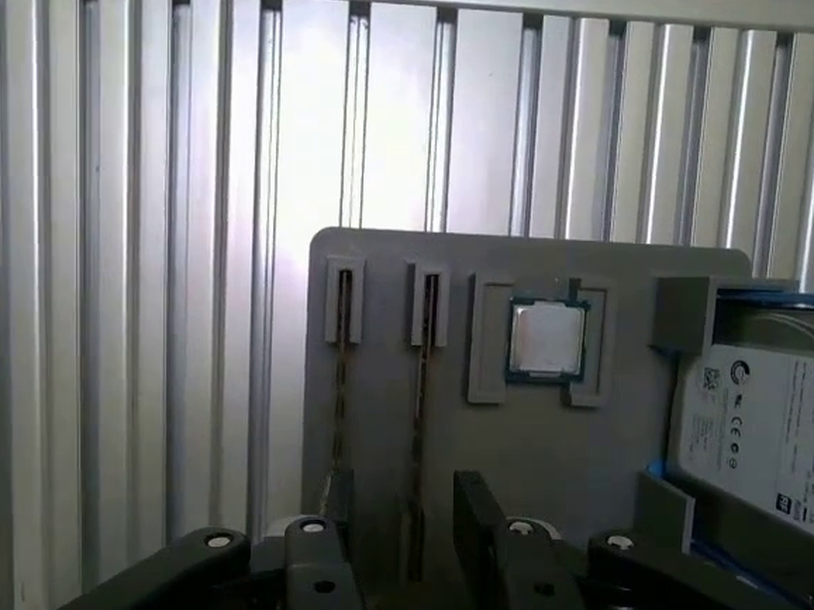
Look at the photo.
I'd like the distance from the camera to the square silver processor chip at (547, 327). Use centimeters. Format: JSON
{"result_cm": 24.3}

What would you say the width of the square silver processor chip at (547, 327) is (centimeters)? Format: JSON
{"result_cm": 3.2}

